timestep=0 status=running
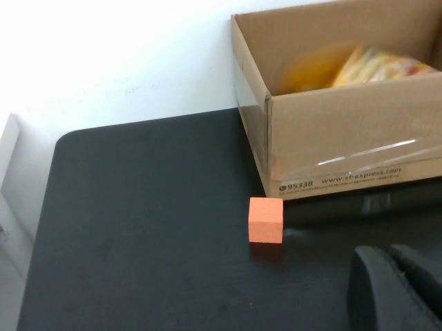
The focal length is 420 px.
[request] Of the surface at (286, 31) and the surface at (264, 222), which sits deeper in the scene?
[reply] The surface at (286, 31).
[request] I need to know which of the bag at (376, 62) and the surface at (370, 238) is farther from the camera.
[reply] The bag at (376, 62).
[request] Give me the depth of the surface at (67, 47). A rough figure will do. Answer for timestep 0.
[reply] 58 centimetres.
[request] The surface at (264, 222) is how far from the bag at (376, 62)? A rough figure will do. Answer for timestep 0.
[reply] 30 centimetres.
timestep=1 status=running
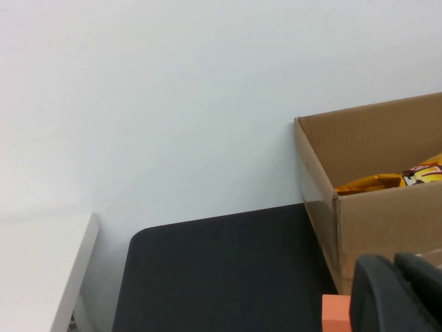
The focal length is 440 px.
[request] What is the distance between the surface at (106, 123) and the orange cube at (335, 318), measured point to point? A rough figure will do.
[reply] 41 centimetres.
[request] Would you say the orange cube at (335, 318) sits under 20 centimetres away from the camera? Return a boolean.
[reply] False
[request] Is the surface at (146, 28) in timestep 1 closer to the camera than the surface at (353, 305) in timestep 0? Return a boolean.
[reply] False
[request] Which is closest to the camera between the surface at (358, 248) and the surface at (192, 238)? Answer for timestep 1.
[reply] The surface at (358, 248).
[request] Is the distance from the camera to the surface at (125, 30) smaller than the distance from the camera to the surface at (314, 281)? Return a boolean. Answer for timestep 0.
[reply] False
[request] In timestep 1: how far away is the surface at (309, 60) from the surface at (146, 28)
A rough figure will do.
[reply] 22 centimetres.
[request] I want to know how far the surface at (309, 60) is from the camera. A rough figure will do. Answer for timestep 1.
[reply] 62 centimetres.
